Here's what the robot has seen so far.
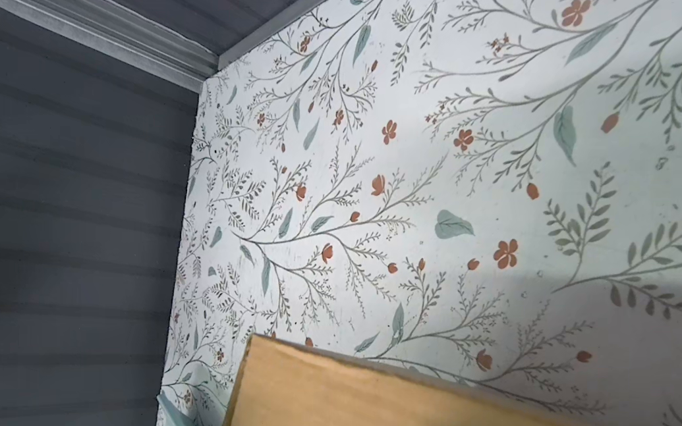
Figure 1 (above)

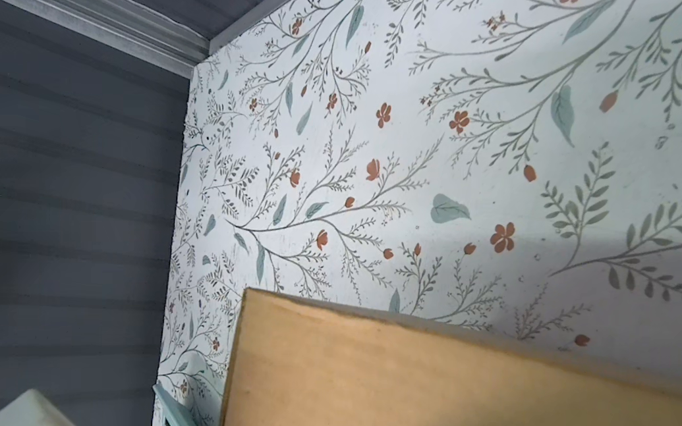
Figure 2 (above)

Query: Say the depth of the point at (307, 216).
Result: 0.402 meters
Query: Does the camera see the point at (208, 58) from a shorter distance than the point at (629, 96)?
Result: no
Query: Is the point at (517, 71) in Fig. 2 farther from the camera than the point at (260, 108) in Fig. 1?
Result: no
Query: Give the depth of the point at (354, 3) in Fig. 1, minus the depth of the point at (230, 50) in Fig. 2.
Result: -0.163 meters
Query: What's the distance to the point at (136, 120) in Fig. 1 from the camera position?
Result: 0.661 meters
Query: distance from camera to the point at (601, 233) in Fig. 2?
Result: 0.204 meters
